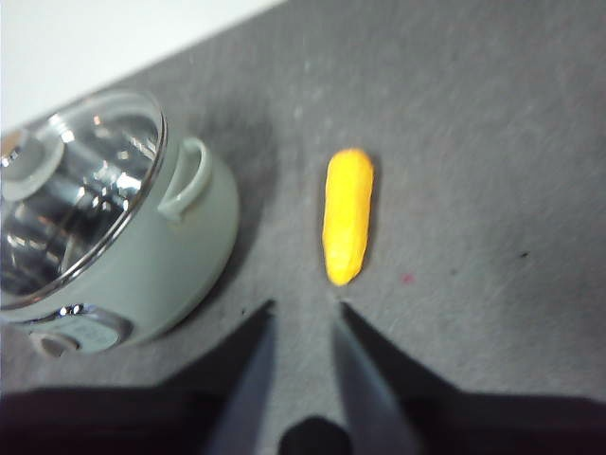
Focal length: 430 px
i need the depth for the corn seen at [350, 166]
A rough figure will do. approx. 39 cm
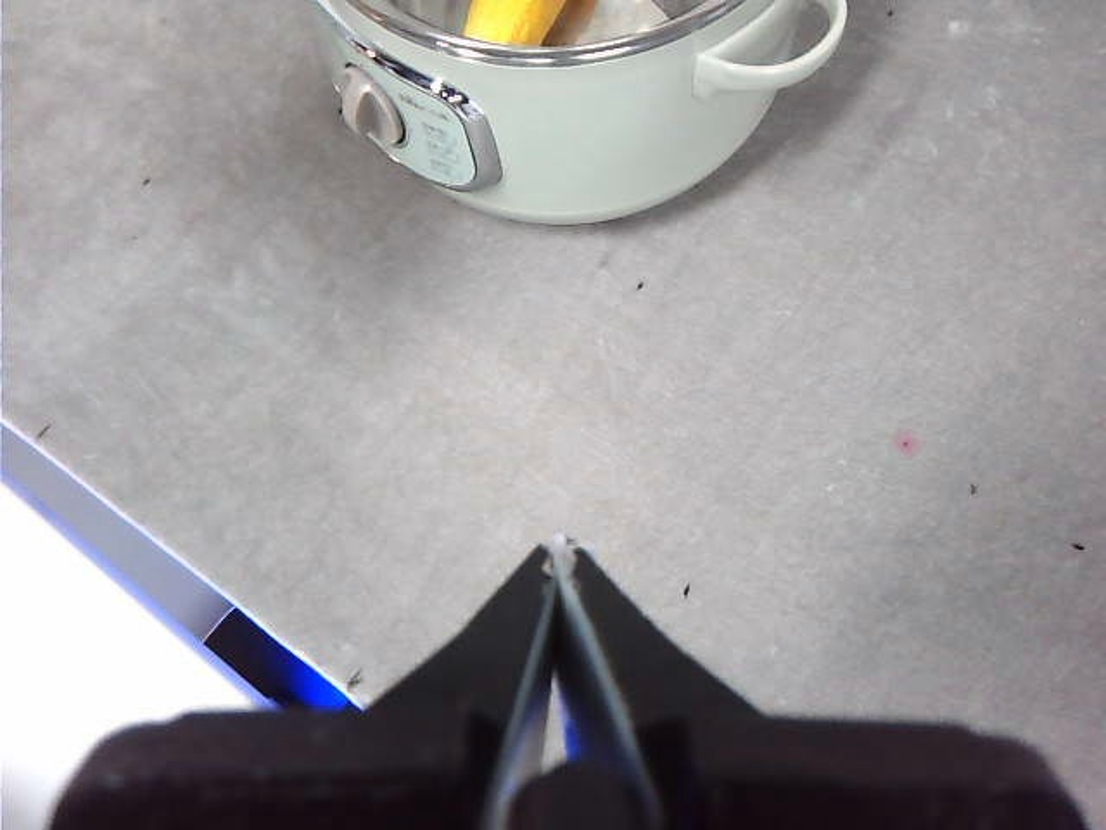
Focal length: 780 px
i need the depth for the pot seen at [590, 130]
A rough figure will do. approx. 35 cm
